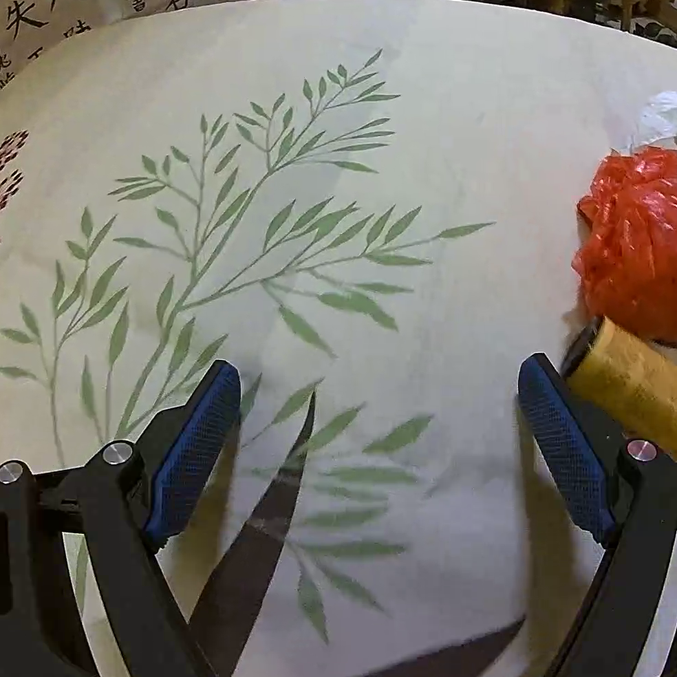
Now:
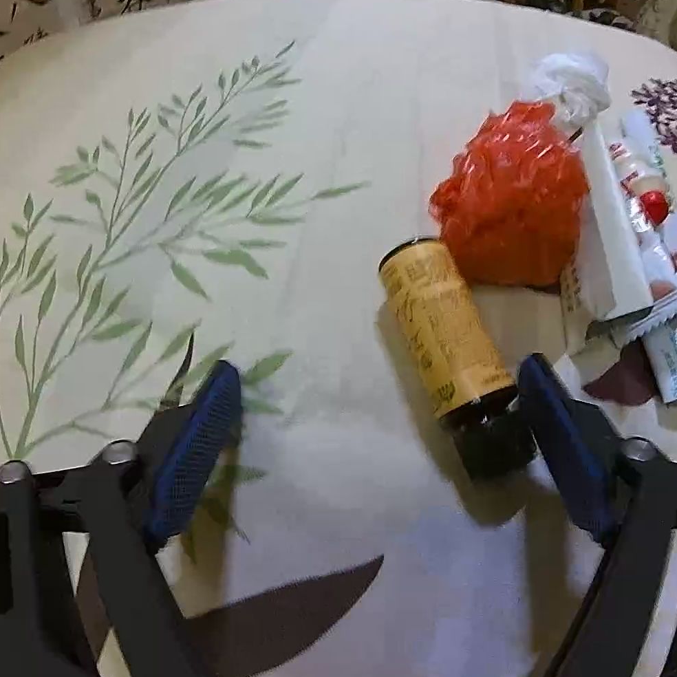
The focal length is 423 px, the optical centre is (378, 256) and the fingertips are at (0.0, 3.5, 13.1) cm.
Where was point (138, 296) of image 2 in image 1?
[240, 344]
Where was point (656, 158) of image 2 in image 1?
out of view
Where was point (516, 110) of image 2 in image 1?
[650, 157]
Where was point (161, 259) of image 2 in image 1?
[265, 300]
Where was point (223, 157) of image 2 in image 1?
[325, 180]
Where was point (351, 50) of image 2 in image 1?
[446, 65]
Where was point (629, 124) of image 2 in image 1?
out of view
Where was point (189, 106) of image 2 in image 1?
[273, 116]
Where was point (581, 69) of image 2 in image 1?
out of view
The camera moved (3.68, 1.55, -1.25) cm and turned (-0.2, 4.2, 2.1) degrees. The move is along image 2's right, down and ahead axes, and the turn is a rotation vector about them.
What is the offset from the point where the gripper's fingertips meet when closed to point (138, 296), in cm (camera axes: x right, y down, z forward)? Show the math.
Same point in image 1: (240, 344)
Lens distortion: too large to triangulate
Depth by eye ≈ 14.2 cm
Right of the camera ≈ -9.1 cm
Down from the camera ≈ 1.5 cm
Offset = (right, down, depth) − fingertips = (-9.1, 1.5, 14.2) − (0.0, 3.5, 13.1) = (-9.1, -2.0, 1.1) cm
Between the fingers? no
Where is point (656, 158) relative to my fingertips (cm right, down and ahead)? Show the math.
Same point in image 1: out of view, so can't triangulate
Depth by eye ≈ 16.7 cm
Right of the camera ≈ 13.3 cm
Down from the camera ≈ -4.7 cm
Offset = (right, down, depth) − fingertips = (13.3, -4.7, 16.7) − (0.0, 3.5, 13.1) = (13.3, -8.2, 3.6) cm
Between the fingers? no
